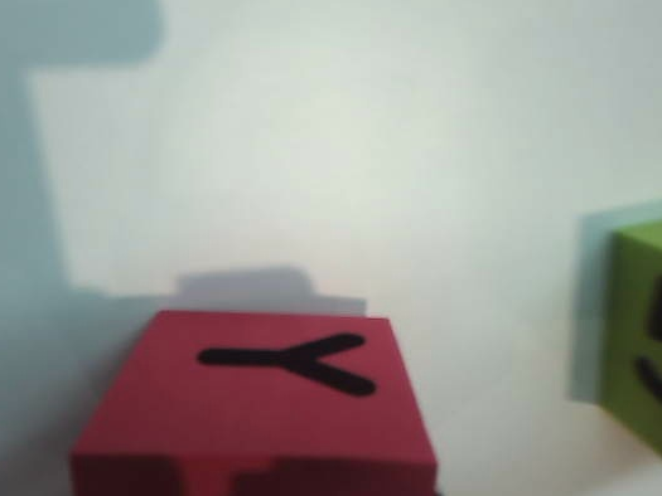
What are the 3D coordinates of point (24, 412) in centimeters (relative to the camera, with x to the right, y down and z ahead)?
(-6.7, 3.6, 12.5)

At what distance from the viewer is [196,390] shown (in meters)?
0.087

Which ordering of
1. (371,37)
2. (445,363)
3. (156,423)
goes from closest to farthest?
1. (156,423)
2. (371,37)
3. (445,363)

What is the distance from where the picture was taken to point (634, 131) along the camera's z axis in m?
0.139

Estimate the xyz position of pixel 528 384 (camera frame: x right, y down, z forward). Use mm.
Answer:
(53, 36, 153)

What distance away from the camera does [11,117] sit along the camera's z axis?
0.109 metres

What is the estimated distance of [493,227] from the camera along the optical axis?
5.42 inches

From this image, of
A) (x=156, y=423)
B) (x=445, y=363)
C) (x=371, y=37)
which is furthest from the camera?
(x=445, y=363)

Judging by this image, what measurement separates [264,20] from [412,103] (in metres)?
0.036

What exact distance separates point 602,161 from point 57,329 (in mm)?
130

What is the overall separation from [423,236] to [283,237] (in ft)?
0.108

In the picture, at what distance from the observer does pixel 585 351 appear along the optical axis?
15.4 centimetres

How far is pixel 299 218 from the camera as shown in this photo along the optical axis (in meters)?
0.126

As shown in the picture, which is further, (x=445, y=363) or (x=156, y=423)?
(x=445, y=363)

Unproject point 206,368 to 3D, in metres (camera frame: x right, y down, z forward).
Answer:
(-0.021, 0.020, 0.095)

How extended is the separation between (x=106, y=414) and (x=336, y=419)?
0.032 m

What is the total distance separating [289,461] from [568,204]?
100mm

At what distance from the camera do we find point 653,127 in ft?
0.460

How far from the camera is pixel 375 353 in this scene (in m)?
0.107

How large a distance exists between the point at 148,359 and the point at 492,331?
0.286ft

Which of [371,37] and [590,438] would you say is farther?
[590,438]

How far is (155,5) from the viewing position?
0.109 m
